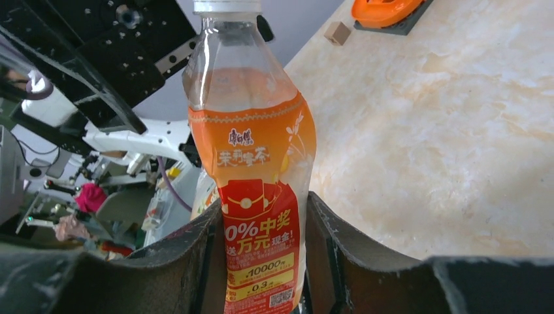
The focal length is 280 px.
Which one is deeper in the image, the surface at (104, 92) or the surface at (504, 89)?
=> The surface at (504, 89).
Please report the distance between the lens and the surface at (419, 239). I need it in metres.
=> 0.27 m.
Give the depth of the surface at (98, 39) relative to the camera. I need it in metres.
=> 0.18 m.
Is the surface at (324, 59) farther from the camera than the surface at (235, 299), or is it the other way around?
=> The surface at (324, 59).
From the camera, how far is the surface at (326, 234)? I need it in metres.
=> 0.09 m.
